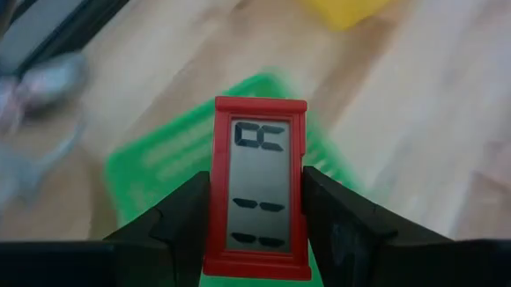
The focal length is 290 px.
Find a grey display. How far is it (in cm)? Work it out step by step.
Position in the image: (259, 150)
Edges: (257, 250), (262, 121)
Size in pixels = sqrt((262 - 257)^2 + (250 - 121)^2) = 129 px
True size ≈ 4.2 cm
Distance = focal length * true size / size in pixels = 290 * 4.2 / 129 = 9.4 cm
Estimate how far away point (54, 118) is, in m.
0.24
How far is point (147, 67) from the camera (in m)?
0.25
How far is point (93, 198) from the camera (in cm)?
19.6
